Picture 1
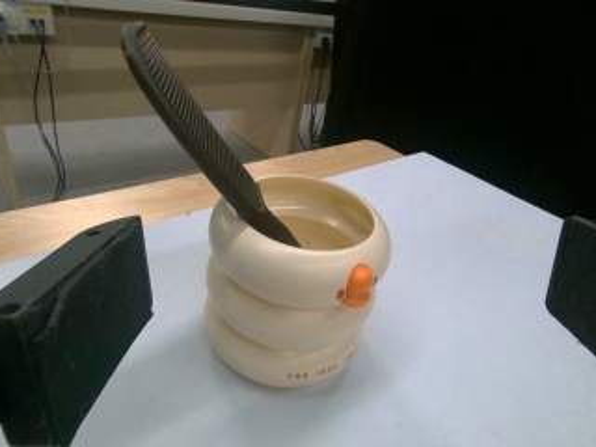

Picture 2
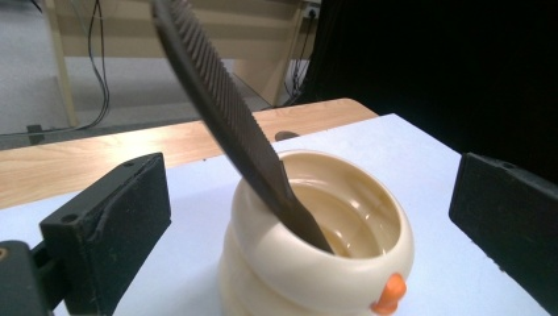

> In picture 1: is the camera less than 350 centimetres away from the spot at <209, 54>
yes
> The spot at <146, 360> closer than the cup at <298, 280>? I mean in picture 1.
no
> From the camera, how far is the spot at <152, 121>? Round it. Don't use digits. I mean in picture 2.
one hundred fifty-two centimetres
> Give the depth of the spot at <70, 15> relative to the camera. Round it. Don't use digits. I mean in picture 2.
one hundred eight centimetres
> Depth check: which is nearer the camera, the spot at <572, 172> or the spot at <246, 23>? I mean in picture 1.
the spot at <572, 172>
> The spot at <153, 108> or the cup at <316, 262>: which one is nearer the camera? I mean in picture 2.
the cup at <316, 262>
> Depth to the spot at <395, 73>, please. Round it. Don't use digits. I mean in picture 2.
one hundred twenty centimetres
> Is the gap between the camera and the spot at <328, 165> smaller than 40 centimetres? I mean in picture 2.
yes
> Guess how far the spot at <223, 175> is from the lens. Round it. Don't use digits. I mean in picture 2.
thirty centimetres
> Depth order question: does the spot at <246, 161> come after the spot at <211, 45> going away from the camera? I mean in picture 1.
yes
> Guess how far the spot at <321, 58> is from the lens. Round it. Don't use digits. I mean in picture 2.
one hundred thirty-eight centimetres
